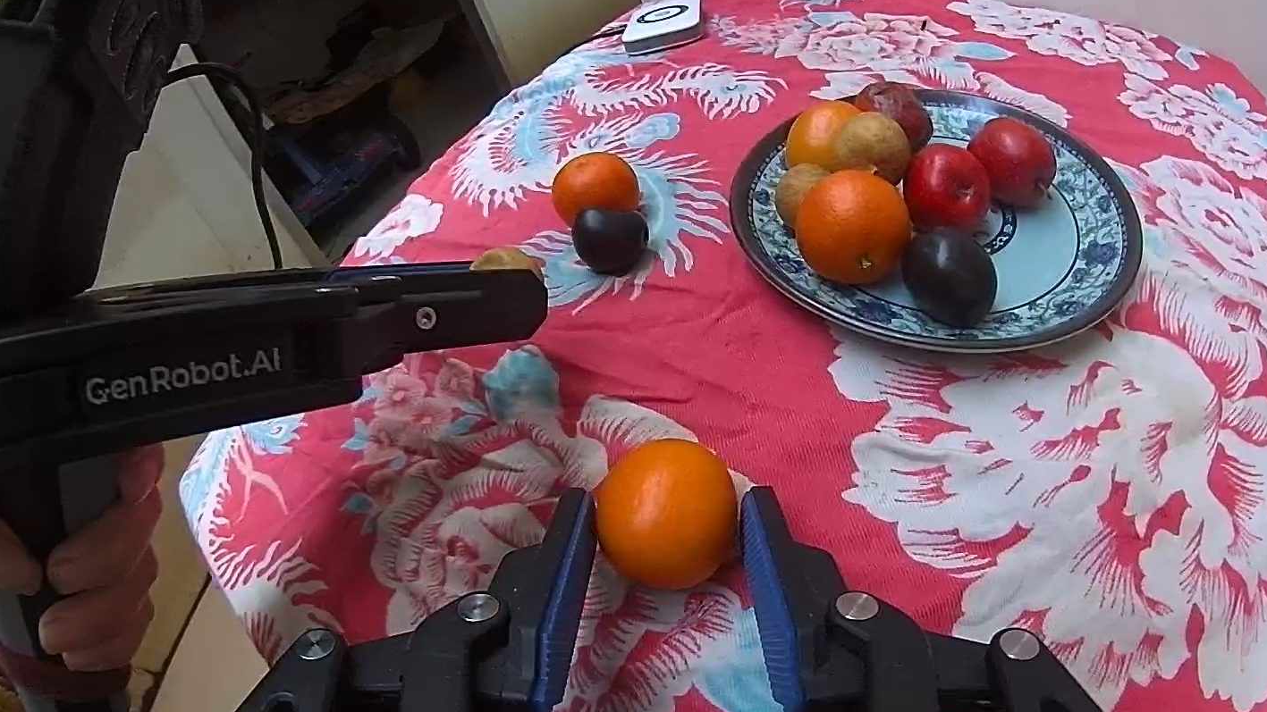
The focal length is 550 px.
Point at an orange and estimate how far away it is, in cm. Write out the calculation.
Pixel: (667, 509)
Edges: (666, 439), (666, 588)
Size in the image = 588 - 439 = 149 px
Physical size ≈ 3.2 cm
Distance = focal length × physical size / size in the image = 550 × 3.2 / 149 = 11.8 cm
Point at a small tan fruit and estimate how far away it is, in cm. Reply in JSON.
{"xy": [871, 142], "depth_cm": 14.8}
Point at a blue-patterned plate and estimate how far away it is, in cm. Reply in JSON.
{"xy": [1064, 255], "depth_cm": 14.6}
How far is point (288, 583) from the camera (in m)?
0.15
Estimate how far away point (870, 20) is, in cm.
31.3
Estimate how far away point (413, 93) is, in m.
2.29
